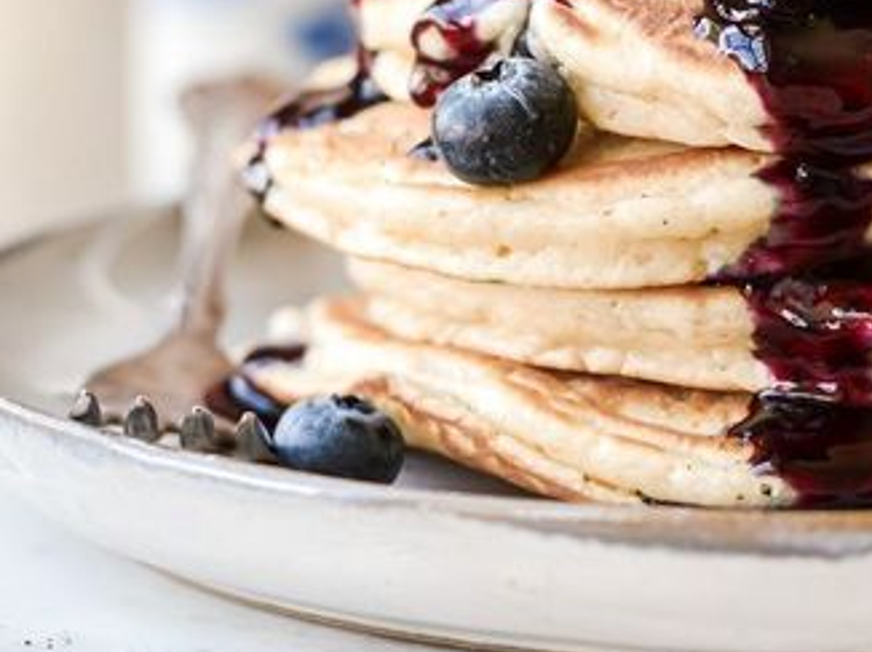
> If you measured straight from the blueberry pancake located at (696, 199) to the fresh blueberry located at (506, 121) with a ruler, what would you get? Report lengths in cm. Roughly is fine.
2 cm
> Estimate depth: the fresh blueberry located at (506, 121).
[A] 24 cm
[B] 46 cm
[B]
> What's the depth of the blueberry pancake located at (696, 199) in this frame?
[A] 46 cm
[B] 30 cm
[A]
